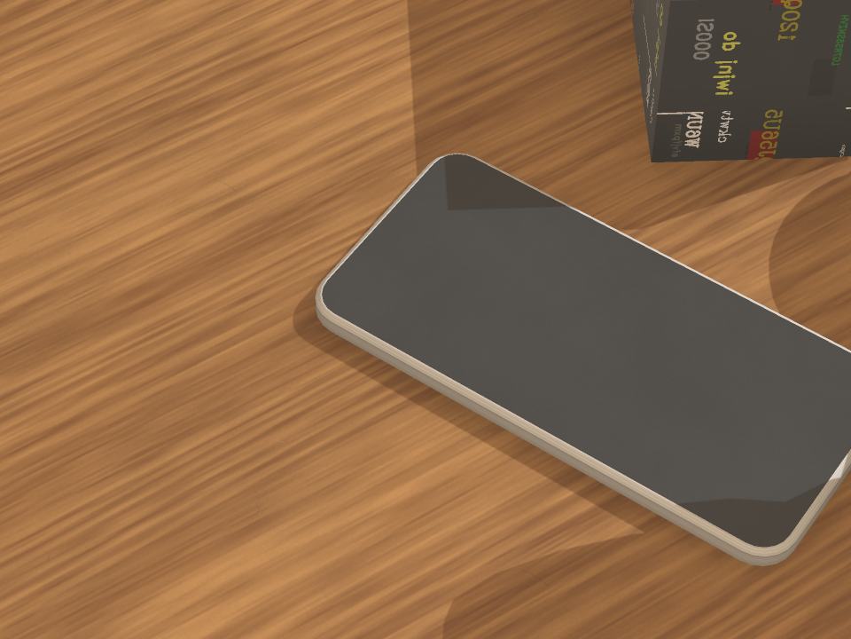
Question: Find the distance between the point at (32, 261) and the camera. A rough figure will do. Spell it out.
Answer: Seventy-four centimetres

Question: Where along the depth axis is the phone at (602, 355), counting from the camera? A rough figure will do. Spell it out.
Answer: Seventy-one centimetres

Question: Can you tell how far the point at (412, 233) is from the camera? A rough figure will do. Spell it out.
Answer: Seventy-four centimetres

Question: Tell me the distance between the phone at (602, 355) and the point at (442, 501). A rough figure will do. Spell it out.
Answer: Seven centimetres

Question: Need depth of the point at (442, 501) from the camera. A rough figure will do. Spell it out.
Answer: Sixty-nine centimetres

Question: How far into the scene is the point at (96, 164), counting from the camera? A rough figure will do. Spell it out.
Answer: Seventy-six centimetres

